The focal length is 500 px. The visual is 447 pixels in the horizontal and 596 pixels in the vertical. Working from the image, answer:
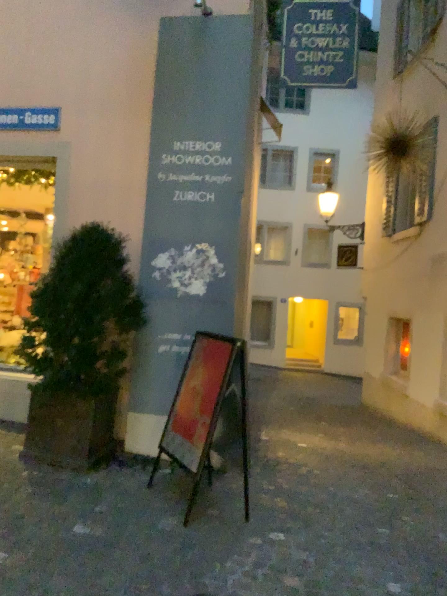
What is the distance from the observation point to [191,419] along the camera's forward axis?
3234 mm

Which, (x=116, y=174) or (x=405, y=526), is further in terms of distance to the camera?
(x=116, y=174)

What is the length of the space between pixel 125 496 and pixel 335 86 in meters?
3.95

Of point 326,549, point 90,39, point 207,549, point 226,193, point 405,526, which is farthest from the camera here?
point 90,39

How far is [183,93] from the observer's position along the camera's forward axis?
4.26 meters

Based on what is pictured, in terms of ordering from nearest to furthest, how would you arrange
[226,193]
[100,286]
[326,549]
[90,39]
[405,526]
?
[326,549], [405,526], [100,286], [226,193], [90,39]

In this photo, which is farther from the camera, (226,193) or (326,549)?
(226,193)

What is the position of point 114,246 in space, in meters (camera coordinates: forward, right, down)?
(3.77, -0.82, -0.34)

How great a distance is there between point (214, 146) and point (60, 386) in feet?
7.51

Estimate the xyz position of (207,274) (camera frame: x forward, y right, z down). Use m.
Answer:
(4.17, -0.13, -0.14)

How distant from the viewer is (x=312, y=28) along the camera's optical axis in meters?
4.52

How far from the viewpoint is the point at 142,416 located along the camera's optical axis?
4.13 metres

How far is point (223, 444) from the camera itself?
3275 mm

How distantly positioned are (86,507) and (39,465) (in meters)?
0.81

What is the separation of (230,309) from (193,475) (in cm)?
145

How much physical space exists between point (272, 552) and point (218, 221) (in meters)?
2.52

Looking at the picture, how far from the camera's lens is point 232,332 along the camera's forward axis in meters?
4.09

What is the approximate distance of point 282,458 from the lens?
457 centimetres

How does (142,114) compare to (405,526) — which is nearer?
(405,526)

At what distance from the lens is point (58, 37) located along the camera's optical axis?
175 inches

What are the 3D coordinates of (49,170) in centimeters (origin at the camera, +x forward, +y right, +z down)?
(454, -158, -111)

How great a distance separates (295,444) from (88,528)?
8.86ft

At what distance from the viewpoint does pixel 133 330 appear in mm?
3938
